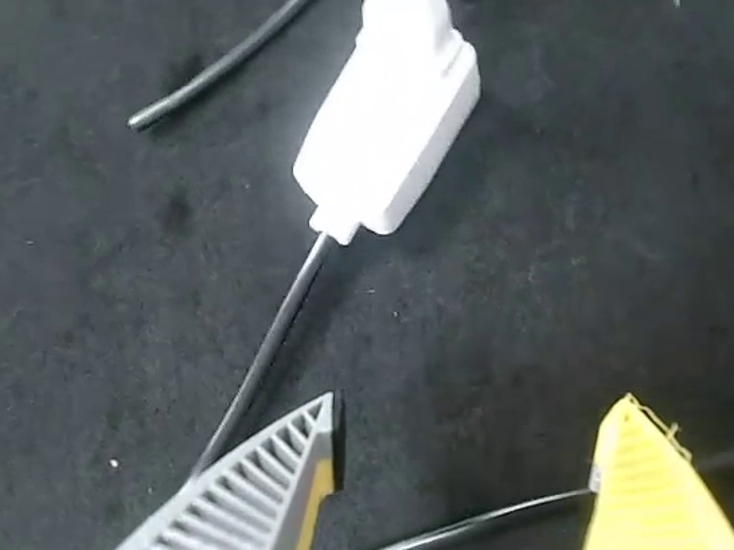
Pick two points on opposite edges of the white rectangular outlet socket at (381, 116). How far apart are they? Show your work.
Real size: about 3.3 cm
Edges: (328, 93), (449, 146)
Size in the image = sqrt((449 - 328)^2 + (146 - 93)^2) = 132 px
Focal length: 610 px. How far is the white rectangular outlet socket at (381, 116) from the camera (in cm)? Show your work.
Distance = focal length * real size / size in the image = 610 * 3.3 / 132 = 15.2 cm
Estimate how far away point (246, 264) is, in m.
0.174
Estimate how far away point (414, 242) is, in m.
0.160
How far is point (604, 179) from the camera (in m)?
0.150
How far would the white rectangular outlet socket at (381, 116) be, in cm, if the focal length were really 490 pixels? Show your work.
Distance = focal length * real size / size in the image = 490 * 3.3 / 132 = 12.2 cm
